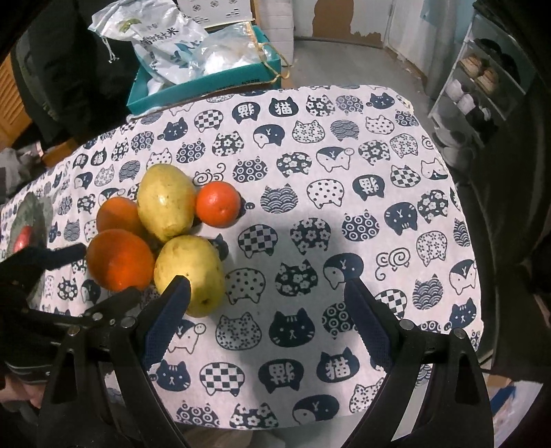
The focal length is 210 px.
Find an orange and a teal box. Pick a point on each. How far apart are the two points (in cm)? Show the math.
Orange: at (219, 201), depth ~ 19.5 cm
Teal box: at (138, 103), depth ~ 34.4 cm
Gap in the image plane ~ 33.1 cm
Depth gap = 34.4 - 19.5 = 14.9 cm
Straight-line distance = sqrt(gap in the image plane**2 + depth gap**2) = sqrt(33.1**2 + 14.9**2) = 36.3 cm
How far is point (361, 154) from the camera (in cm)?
23.3
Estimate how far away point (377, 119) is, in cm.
24.1
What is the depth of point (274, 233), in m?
0.215
